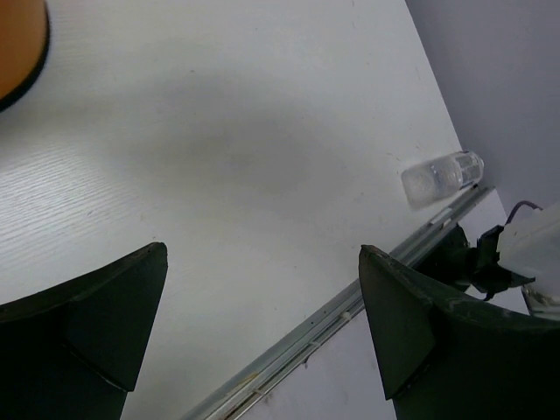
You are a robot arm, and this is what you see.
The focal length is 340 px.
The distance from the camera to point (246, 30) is 46.3 centimetres.
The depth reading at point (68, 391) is 8.2 centimetres.
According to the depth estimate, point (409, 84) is 65.0 centimetres from the camera.
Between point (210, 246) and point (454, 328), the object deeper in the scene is point (210, 246).
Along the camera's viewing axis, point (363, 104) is 56.9 centimetres out.
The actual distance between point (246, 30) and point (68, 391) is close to 48.0 centimetres.
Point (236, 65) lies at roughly 44.6 centimetres from the camera.
